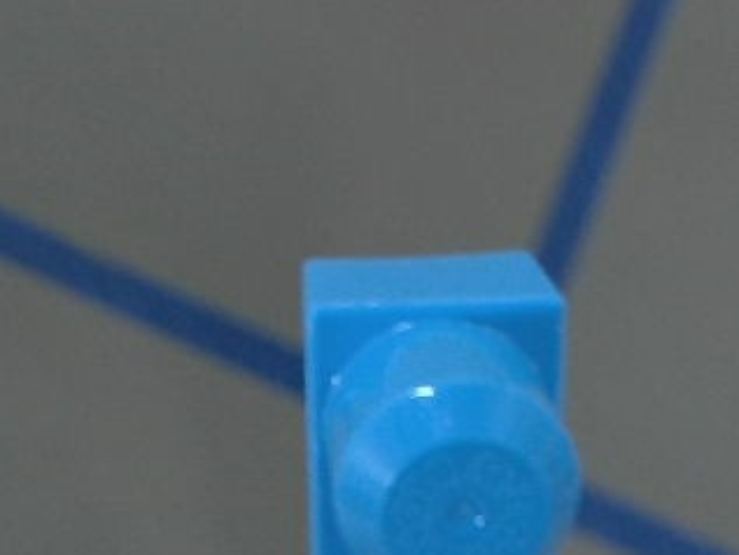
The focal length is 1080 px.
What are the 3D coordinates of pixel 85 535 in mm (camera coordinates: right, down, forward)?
(-62, 56, 240)

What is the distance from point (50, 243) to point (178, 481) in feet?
0.194

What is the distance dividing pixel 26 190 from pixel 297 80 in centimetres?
6.5

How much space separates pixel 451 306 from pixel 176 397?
13.0cm

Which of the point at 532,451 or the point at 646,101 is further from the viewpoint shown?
the point at 646,101

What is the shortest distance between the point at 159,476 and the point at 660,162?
0.441 feet

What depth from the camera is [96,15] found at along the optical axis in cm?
23.8

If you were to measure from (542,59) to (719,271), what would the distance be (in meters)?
0.064

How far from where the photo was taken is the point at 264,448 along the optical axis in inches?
9.60

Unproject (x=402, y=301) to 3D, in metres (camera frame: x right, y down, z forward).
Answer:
(0.004, 0.003, 0.125)

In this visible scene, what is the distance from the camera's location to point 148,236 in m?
0.240

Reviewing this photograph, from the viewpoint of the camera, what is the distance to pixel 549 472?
114 millimetres

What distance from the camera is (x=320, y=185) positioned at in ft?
0.802

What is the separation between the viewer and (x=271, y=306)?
24.3 cm

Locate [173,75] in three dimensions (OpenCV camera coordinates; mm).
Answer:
(-44, -45, 240)

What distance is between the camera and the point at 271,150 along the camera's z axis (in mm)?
243

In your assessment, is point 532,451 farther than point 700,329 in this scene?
No

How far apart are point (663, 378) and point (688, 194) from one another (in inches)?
1.70

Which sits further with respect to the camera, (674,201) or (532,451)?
(674,201)

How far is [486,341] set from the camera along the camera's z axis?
122 millimetres

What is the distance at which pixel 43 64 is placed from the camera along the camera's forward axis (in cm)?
23.7
